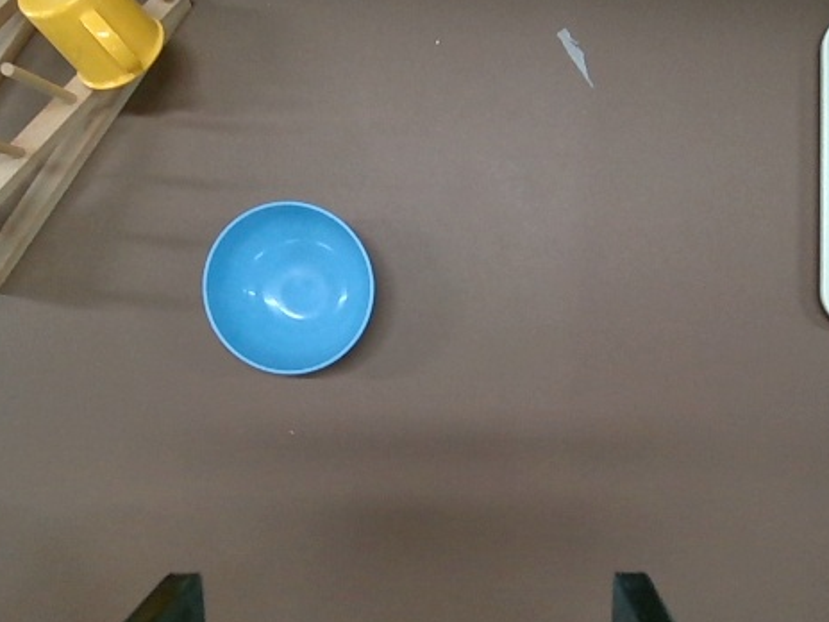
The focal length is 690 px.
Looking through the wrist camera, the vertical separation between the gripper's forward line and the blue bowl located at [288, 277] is 66mm up.
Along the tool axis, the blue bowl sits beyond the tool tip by 416mm.
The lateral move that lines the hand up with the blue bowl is 127mm left.
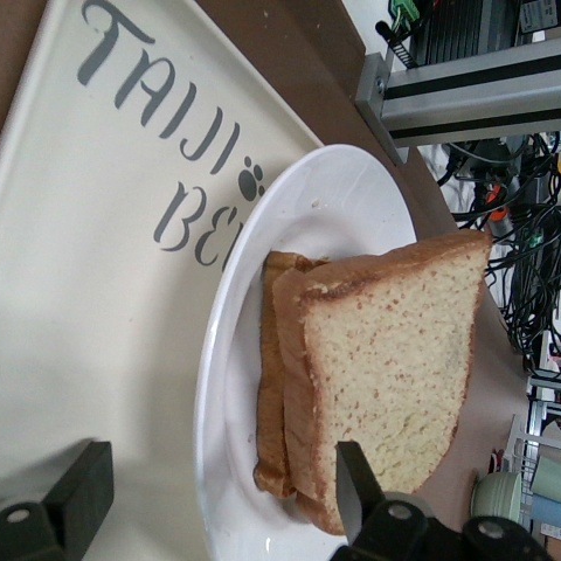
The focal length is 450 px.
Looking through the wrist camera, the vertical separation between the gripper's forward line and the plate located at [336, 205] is 97mm up.
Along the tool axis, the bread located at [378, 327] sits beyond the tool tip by 33mm.
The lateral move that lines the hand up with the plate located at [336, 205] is 52mm right.
